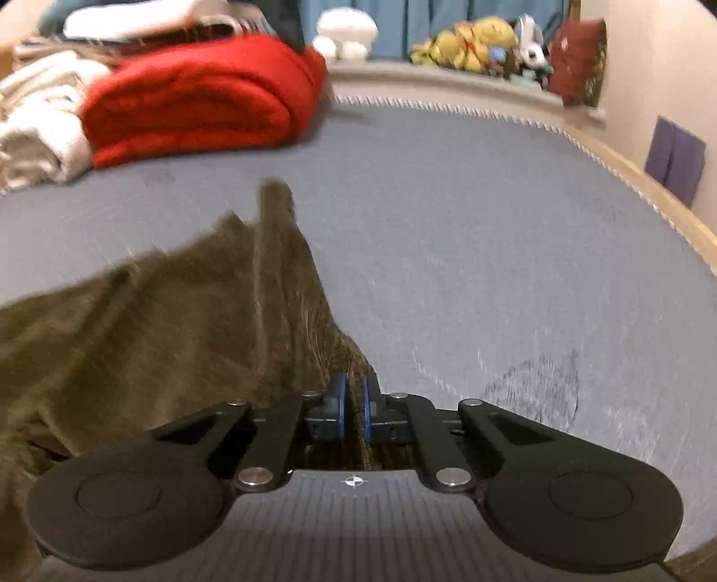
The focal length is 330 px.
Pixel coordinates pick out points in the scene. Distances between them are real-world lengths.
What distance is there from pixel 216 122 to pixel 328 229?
15.39 inches

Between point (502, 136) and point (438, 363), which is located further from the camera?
point (502, 136)

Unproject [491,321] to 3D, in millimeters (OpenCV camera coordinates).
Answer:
(147, 16, 349)

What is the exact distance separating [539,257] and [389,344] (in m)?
0.280

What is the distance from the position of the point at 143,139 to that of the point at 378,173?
56.2cm

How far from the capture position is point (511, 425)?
7.9 centimetres

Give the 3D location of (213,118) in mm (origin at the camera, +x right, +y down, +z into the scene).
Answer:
(-299, -391, 566)

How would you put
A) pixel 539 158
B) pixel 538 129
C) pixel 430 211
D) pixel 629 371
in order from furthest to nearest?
pixel 538 129, pixel 539 158, pixel 430 211, pixel 629 371

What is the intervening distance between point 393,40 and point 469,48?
64.9cm

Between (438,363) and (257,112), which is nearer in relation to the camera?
(438,363)

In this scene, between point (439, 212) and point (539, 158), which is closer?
point (439, 212)

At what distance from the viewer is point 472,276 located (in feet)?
1.317

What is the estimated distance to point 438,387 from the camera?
29.4 centimetres

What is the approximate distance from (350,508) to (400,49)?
1.985 meters

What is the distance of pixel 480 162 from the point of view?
682 millimetres

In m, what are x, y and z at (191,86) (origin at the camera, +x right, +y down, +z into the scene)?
(-0.338, -0.447, 0.506)

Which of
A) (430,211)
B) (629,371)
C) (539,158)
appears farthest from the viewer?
(539,158)

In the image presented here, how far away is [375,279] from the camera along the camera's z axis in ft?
1.299

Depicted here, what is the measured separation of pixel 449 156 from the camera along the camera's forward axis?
691 mm

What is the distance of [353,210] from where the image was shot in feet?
1.674

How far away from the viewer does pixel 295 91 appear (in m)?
0.592

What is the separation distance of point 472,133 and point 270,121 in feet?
1.955

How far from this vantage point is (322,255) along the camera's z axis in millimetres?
428
